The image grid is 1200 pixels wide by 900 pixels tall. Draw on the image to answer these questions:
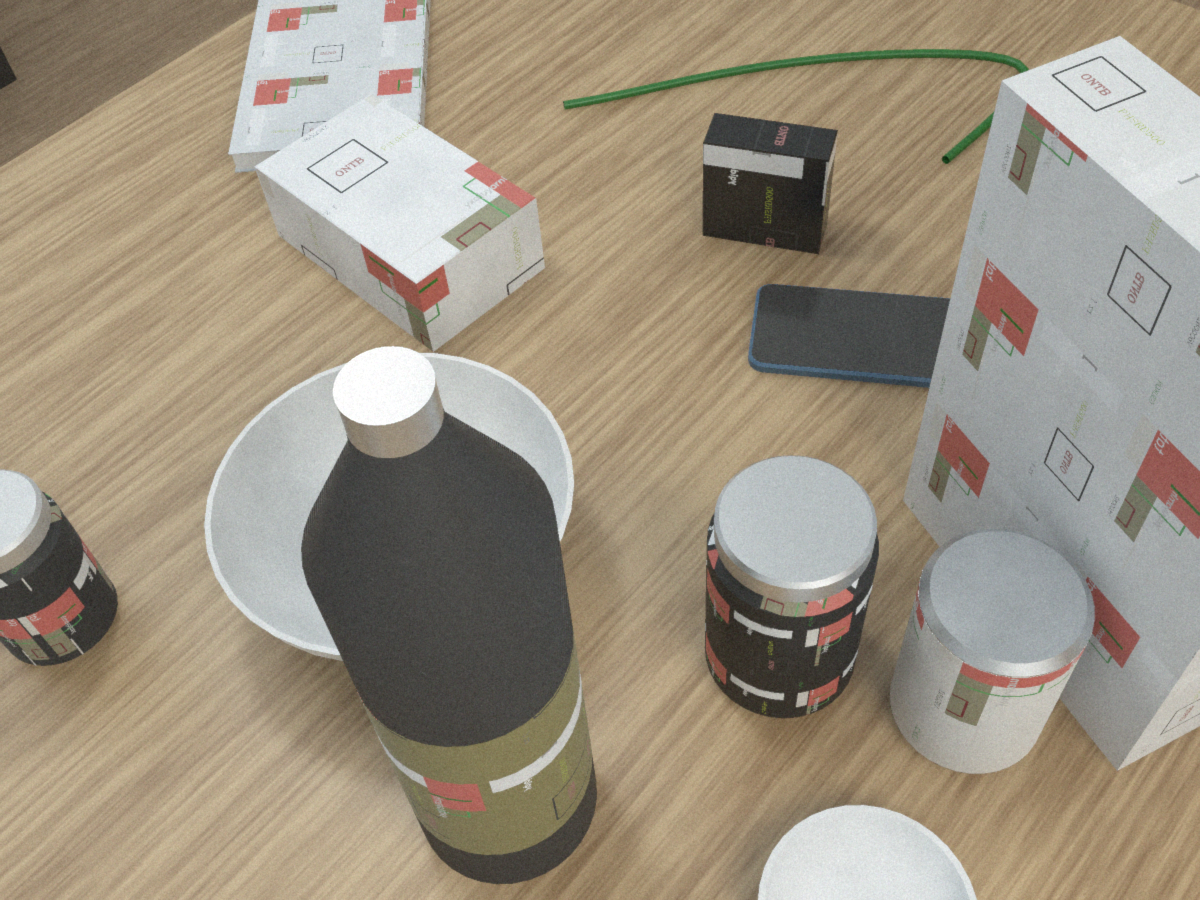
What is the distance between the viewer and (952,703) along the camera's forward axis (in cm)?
55.7

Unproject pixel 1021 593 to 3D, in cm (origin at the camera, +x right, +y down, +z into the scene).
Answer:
(18.2, 6.2, 54.1)

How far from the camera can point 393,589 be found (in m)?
0.395

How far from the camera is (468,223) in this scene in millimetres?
773

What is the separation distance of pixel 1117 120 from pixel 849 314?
0.325m

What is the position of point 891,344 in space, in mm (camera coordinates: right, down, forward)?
(178, -65, 765)

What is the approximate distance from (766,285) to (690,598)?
0.232 m

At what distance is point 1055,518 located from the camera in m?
0.566

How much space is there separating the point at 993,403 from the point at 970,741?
0.156 meters

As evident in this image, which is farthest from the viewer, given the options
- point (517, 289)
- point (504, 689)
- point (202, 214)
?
point (202, 214)

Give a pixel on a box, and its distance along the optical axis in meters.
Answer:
(404, 219), 0.779 meters

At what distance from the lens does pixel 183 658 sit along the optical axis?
671 millimetres

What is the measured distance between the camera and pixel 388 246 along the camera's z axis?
0.765m

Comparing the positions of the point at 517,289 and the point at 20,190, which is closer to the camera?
the point at 517,289

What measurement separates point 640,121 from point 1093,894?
0.599 m

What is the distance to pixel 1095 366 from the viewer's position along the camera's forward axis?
1.627ft

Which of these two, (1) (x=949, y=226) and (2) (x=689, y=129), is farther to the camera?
(2) (x=689, y=129)

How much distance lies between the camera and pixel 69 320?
831 millimetres
